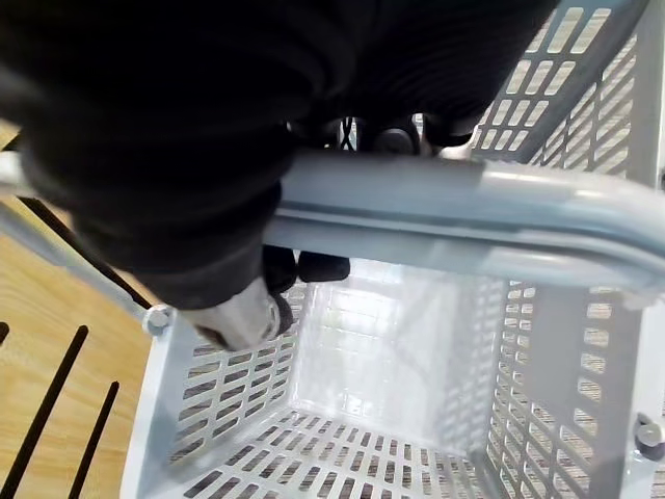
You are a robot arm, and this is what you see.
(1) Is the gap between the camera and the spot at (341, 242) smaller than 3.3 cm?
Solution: no
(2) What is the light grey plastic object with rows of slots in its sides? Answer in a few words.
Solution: A plastic basket
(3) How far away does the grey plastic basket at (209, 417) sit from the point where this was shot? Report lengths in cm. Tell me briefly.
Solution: About 23.2 cm from the camera.
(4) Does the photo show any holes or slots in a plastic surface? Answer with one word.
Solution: Yes
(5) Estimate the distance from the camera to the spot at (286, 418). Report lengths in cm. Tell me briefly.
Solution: About 31.2 cm.
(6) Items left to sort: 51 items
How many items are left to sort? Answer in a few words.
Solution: 51 items
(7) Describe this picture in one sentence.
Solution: A black robot hand is at the handle of an empty light grey plastic basket with slotted sides, with a light wood surface to the left.
